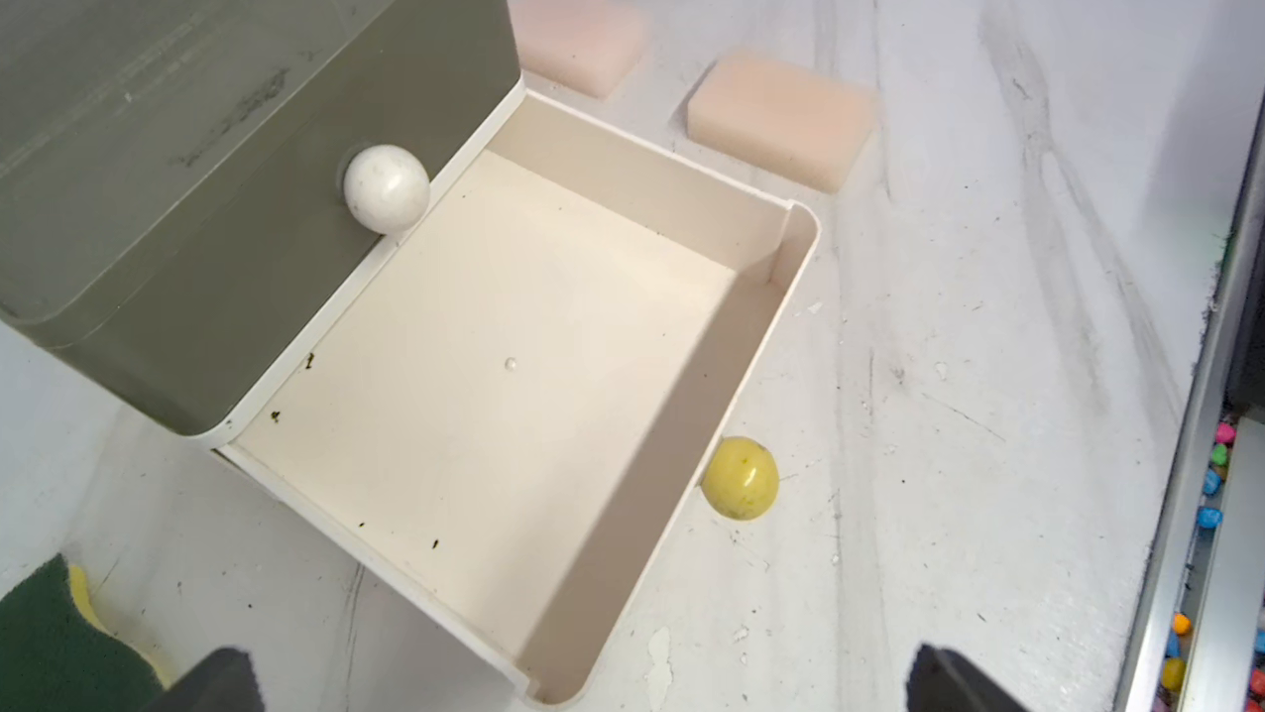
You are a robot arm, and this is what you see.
**Question:** From this photo, how wide is the white ball knob near (384, 182)? Answer in metres. Just the number.
**Answer:** 0.028

**Question:** dist the green sponge near (41, 686) to the white ball knob near (384, 182)? Answer in metres. Just the number.
**Answer:** 0.288

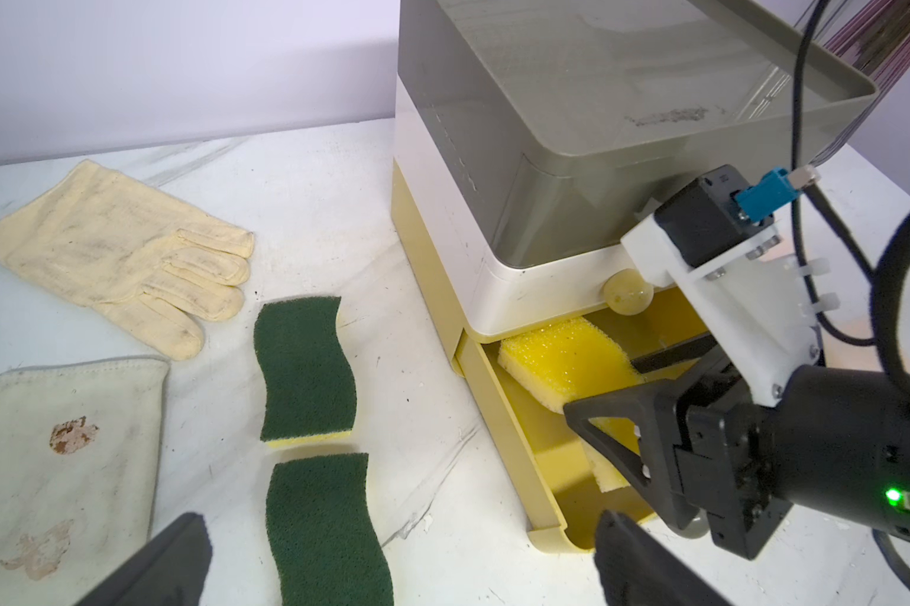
**Question:** From this photo, how wide is the cream glove near (118, 247)? Answer in metres. Just the number.
**Answer:** 0.136

**Question:** dist the sponge near (335, 579) to the cream glove near (118, 247)? Answer in metres. Just the number.
**Answer:** 0.340

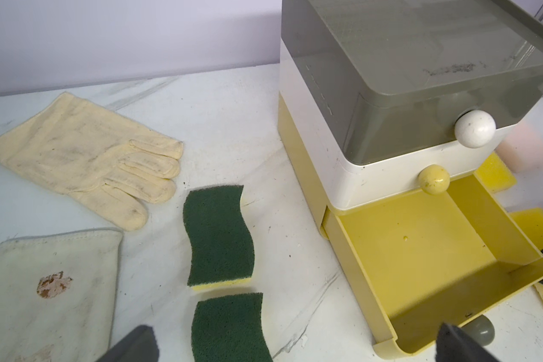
**Question:** dist the cream glove near (82, 151) to the green-topped sponge near (231, 354)? Answer in metres. Just the number.
**Answer:** 0.326

